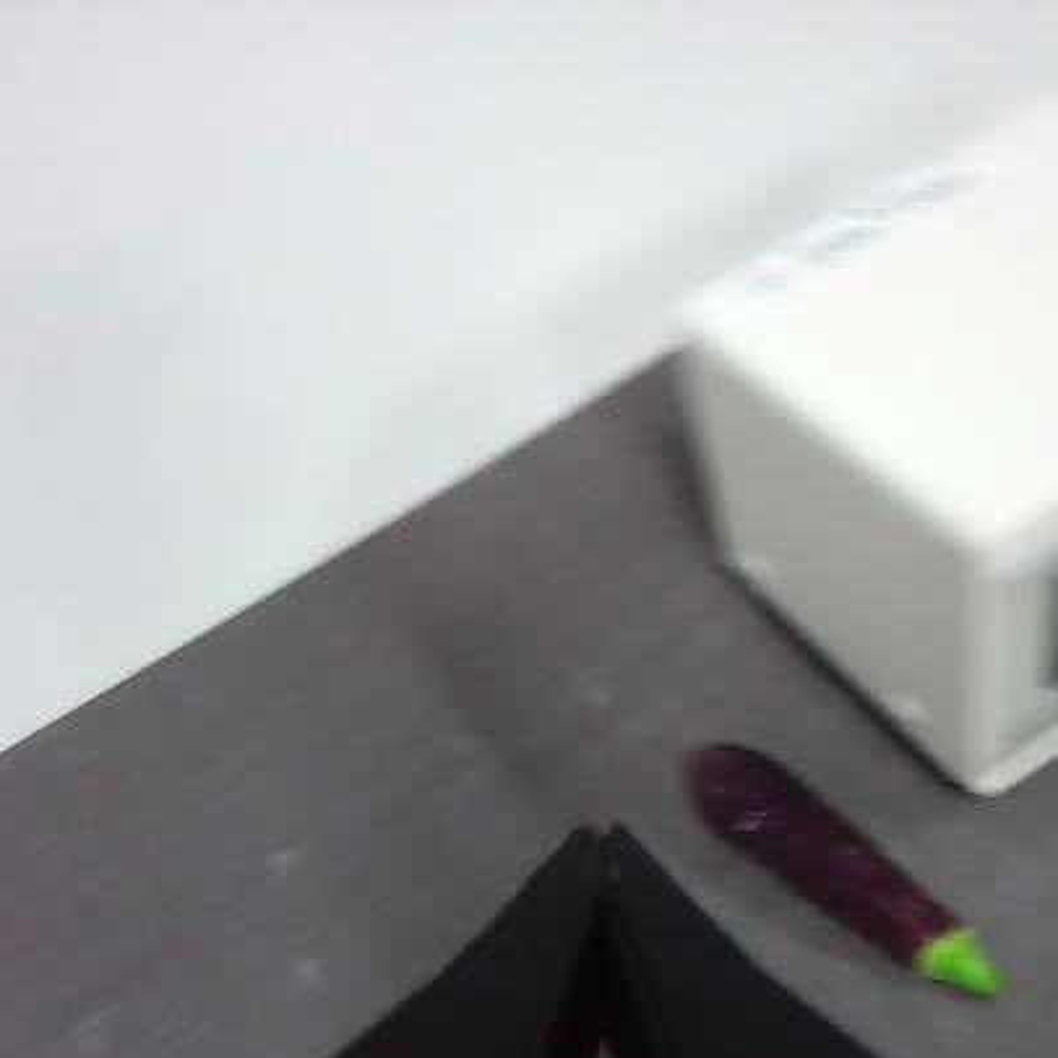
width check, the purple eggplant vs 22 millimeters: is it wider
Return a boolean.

true

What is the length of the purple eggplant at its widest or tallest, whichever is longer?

174 millimeters

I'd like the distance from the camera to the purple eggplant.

569 millimeters

